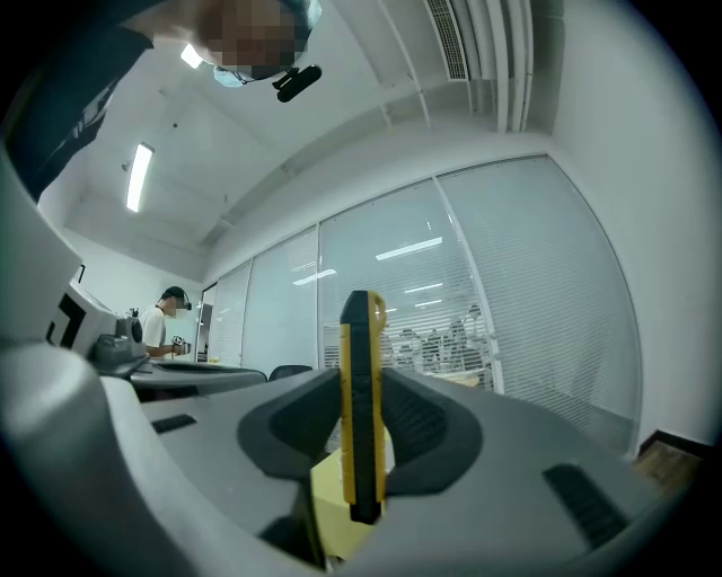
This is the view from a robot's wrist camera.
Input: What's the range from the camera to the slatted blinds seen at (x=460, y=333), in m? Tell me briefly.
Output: About 0.79 metres from the camera.
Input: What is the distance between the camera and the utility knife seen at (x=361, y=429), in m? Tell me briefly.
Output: 0.09 metres or so.
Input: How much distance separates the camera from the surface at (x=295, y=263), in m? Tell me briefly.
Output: 1.50 metres from the camera.
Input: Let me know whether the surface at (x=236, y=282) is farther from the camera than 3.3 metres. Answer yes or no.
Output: No.
